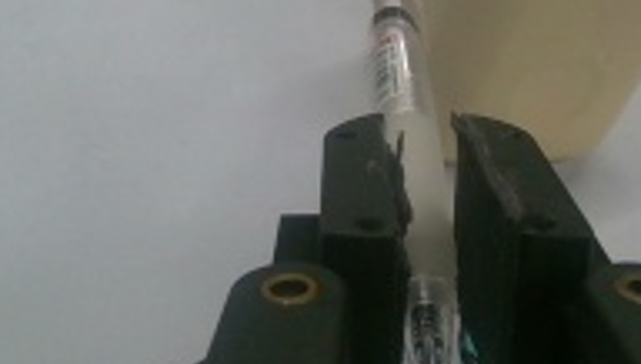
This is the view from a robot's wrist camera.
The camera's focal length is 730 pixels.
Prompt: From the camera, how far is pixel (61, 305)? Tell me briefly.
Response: 20.9 centimetres or so.

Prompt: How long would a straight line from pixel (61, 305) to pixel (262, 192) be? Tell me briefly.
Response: Just about 7.3 centimetres.

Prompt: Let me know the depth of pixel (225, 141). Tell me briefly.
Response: Its depth is about 26.1 centimetres.

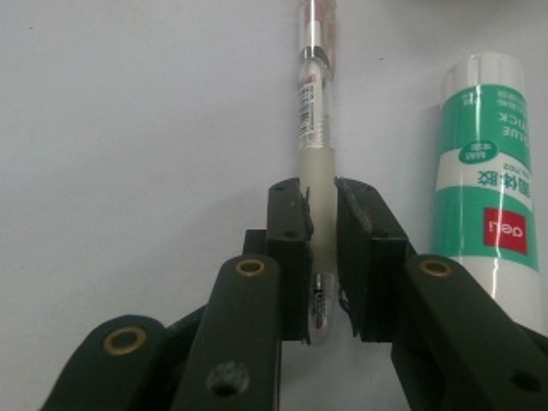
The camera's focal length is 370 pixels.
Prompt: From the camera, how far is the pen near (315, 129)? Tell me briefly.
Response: 11.6 centimetres or so.

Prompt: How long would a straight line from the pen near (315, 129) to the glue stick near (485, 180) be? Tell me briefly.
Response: Just about 5.0 centimetres.

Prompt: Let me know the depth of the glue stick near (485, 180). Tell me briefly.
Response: Its depth is about 9.6 centimetres.

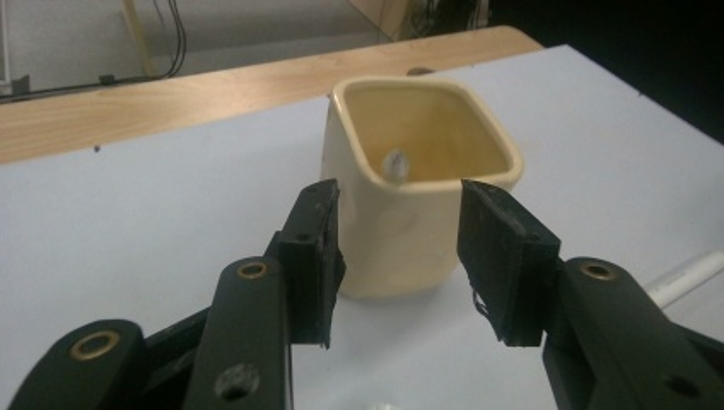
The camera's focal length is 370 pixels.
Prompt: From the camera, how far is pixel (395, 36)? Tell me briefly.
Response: 183.8 centimetres or so.

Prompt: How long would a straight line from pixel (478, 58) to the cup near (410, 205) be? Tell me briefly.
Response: Just about 43.0 centimetres.

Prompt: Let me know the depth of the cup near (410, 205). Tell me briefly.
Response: Its depth is about 15.7 centimetres.

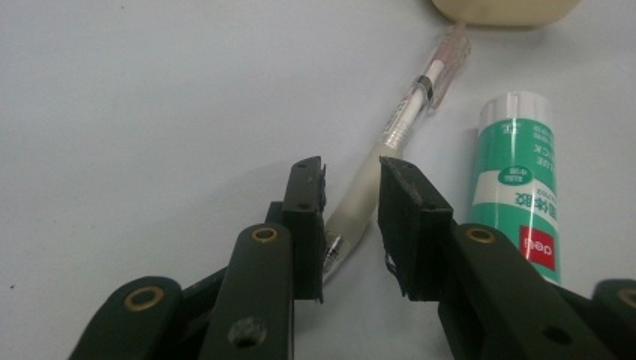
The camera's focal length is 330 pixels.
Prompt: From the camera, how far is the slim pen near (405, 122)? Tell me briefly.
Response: 13.0 centimetres or so.

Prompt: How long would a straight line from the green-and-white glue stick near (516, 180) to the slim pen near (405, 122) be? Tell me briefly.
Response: Just about 4.6 centimetres.

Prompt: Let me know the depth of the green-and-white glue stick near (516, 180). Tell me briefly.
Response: Its depth is about 10.2 centimetres.

